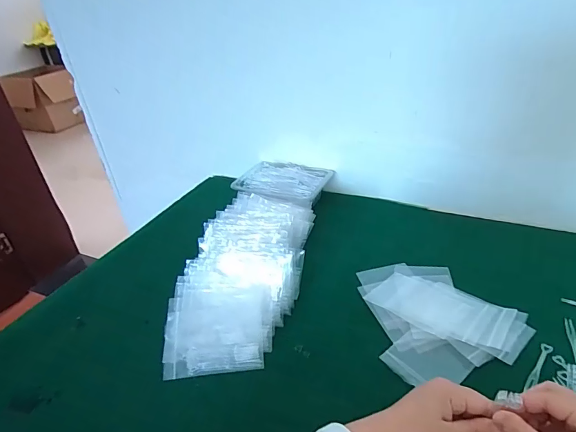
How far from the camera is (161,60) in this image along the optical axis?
1.030 meters

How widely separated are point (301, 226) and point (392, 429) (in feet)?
1.122

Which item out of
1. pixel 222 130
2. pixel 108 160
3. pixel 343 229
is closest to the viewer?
pixel 343 229

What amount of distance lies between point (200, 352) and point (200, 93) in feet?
2.640

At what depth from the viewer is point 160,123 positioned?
1070 millimetres

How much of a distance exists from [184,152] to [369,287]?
78.5 cm

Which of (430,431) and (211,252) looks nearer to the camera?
(430,431)

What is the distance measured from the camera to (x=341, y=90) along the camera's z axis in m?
0.921

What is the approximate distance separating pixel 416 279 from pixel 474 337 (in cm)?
12.1

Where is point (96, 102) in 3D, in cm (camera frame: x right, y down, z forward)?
(-46.8, -27.7, 96.7)

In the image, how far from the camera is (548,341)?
0.460 metres

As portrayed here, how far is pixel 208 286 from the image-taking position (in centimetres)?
53.2

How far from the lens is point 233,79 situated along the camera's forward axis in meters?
1.133

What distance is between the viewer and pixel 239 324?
19.85 inches

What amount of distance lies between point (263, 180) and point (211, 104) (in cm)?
48.7

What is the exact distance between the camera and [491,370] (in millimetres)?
431

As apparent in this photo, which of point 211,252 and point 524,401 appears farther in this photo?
point 211,252

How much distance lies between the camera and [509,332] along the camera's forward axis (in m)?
0.461

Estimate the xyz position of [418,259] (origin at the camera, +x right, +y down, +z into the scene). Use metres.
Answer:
(0.204, 0.069, 0.602)

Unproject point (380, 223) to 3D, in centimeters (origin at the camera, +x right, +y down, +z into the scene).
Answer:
(16.3, 1.3, 67.8)

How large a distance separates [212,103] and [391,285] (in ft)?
2.648

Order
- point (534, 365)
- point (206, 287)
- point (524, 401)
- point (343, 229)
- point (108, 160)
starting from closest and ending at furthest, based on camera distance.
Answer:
1. point (524, 401)
2. point (534, 365)
3. point (206, 287)
4. point (343, 229)
5. point (108, 160)

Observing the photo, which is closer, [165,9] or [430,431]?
[430,431]
